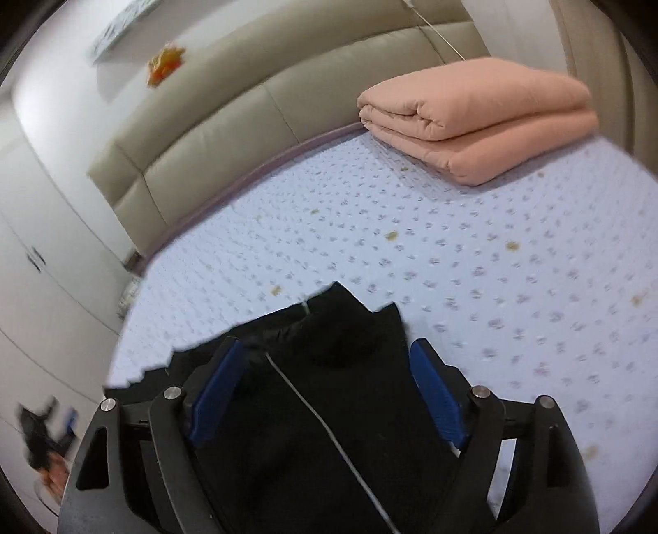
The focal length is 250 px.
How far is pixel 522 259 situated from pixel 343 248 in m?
0.307

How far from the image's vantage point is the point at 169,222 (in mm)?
961

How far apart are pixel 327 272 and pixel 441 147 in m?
0.334

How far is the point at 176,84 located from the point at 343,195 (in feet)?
2.711

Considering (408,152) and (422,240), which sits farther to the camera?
(408,152)

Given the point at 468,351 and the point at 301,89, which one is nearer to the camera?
the point at 468,351

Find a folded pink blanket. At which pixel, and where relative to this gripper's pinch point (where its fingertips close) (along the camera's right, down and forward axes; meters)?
(473, 123), offset (0.284, -0.327, 0.236)

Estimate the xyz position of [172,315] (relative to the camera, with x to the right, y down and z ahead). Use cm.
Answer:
(-41.5, 11.3, 58.2)

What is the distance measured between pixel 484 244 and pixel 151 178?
1.183 meters

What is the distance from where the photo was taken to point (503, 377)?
0.686ft

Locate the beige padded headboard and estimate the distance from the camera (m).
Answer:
(247, 115), 0.754 m

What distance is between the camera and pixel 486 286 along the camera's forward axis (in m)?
0.287

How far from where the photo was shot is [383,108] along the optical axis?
536mm

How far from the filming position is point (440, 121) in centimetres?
37.3

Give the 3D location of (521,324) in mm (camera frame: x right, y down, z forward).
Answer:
(232, 61, 232)

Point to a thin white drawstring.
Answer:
[313, 411]

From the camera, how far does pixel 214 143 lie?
799 mm

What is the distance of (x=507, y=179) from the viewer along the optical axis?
0.383 metres

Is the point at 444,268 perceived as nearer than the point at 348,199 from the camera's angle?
Yes

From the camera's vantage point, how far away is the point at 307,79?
69.4cm
